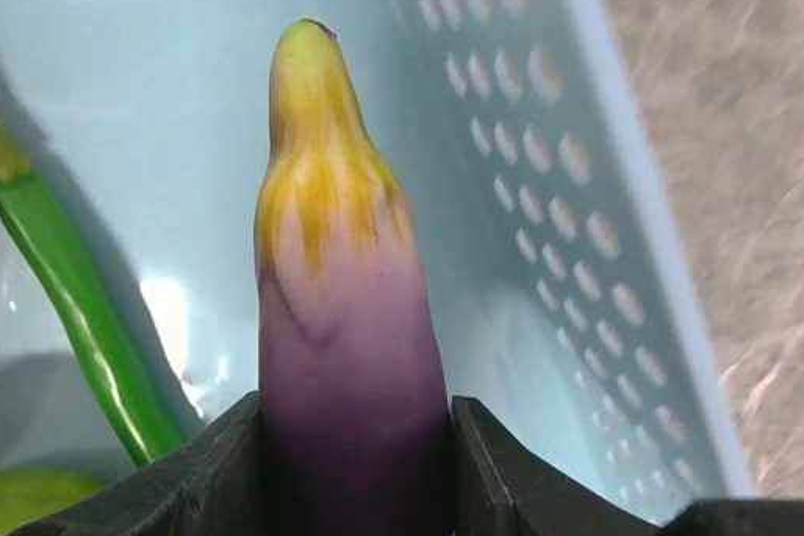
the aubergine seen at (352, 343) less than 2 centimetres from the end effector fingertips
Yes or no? no
